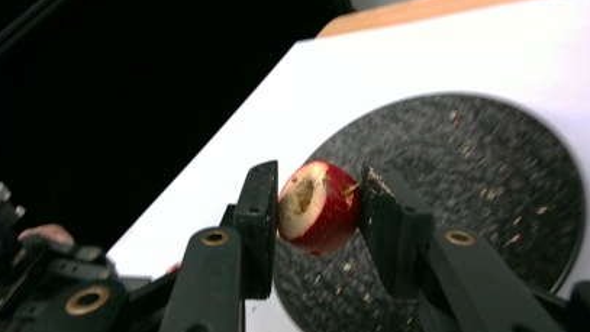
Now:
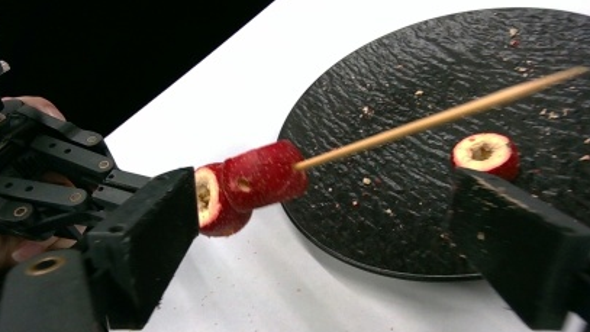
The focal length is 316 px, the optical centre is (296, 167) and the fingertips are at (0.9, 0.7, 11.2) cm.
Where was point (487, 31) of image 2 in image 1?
[435, 112]
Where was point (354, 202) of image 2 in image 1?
[338, 289]
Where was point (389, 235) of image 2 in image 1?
[367, 322]
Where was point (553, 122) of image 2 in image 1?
[491, 202]
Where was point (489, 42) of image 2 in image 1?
[437, 123]
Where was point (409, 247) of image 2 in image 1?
out of view
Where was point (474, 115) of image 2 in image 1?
[433, 194]
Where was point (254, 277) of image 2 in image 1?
out of view
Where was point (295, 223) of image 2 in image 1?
[292, 316]
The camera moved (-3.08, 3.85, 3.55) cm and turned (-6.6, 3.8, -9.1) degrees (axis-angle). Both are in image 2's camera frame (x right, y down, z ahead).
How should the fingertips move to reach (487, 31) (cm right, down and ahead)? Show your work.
Same point in image 1: (435, 112)
Lens distortion: small
Without the rotation = (435, 112) rotated by (6.6, -3.8, 9.1) degrees = (423, 97)
Disparity in y = 97 - 31 = 66 px
Pixels from centre = 97 - 167 = -70 px
Depth = (focal length * move down - pixels from centre * move ahead) / disparity = (316 * 3.85 - (-70) * 3.55) / 66 = (1216.6 - (-248.5)) / 66 = 1465.1 / 66 = 22.2 cm
Right of the camera ≈ 13.5 cm
Down from the camera ≈ -9.8 cm
Offset = (right, down, depth) - fingertips = (13.5, -9.8, 22.2) - (0.9, 0.7, 11.2) = (12.6, -10.5, 11.0) cm
Would the fingertips close on that exact spot? no
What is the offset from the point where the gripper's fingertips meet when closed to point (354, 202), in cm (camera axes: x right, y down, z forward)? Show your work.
Same point in image 1: (338, 289)
Lens distortion: small
Without the rotation = (338, 289) rotated by (6.6, -3.8, 9.1) degrees = (300, 252)
Disparity in x = 300 - 354 = -54 px
Pixels from centre = 300 - 296 = 4 px
Depth = (focal length * move right - pixels from centre * move ahead) / disparity = (316 * (-3.08) - 4 * 3.55) / (-54) = (-973.28 - 14.2) / (-54) = -987.48 / (-54) = 18.3 cm
Right of the camera = (x - centre x) * depth / focal length = (354 - 296) * 18.3 / 316 = 3.4 cm
Down from the camera = (y - centre y) * depth / focal length = (202 - 167) * 18.3 / 316 = 2.0 cm
Offset = (right, down, depth) - fingertips = (3.4, 2.0, 18.3) - (0.9, 0.7, 11.2) = (2.5, 1.3, 7.1) cm
Would the fingertips close on that exact spot? no
